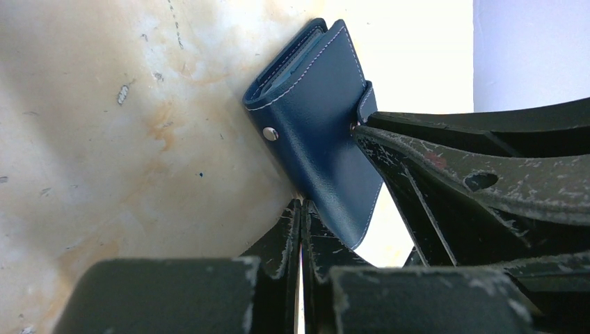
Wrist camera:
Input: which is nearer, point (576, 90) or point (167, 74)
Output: point (167, 74)
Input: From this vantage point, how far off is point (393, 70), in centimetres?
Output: ~24 centimeters
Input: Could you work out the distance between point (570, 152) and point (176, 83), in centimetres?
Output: ~13 centimeters
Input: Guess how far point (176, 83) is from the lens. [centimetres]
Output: ~10 centimeters
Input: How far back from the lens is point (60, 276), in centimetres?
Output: ~8 centimeters
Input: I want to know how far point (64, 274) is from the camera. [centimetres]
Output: ~8 centimeters
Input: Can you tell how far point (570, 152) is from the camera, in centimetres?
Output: ~9 centimeters
